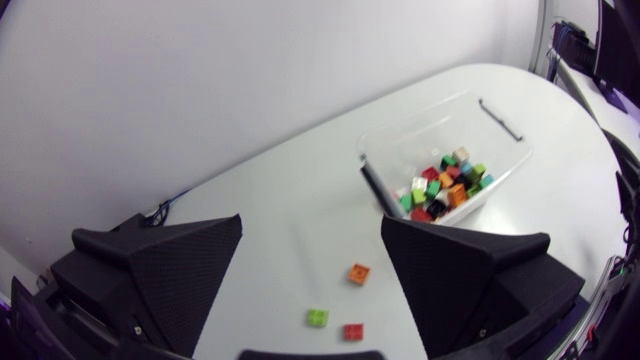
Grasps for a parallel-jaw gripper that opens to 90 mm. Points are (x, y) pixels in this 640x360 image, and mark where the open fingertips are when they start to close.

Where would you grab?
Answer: [[339, 332], [369, 330]]

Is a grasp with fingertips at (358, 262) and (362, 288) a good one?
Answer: Yes

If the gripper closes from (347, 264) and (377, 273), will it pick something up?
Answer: Yes

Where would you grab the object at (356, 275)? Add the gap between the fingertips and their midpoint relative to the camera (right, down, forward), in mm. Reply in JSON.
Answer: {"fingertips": [[346, 270], [372, 280]], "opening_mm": 54, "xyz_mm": [90, 206, 374]}

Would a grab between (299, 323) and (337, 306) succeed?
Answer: Yes

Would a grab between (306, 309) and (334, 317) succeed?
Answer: Yes

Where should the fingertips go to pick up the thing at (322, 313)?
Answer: [[305, 315], [332, 319]]

